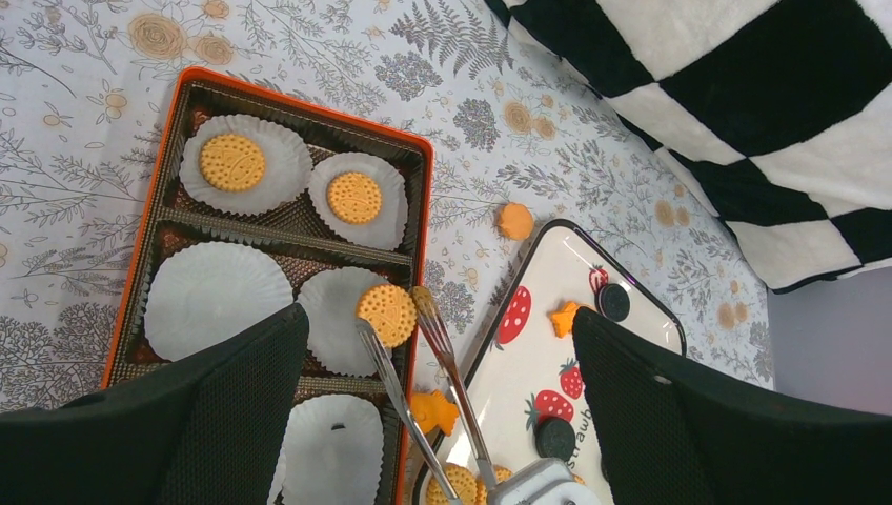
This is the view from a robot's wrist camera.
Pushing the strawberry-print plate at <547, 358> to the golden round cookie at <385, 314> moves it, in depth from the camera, closer
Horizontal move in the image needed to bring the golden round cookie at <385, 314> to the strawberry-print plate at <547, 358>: right.
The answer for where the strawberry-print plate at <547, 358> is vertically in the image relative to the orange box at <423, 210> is down.
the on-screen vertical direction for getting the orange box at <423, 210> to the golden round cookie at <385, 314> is down
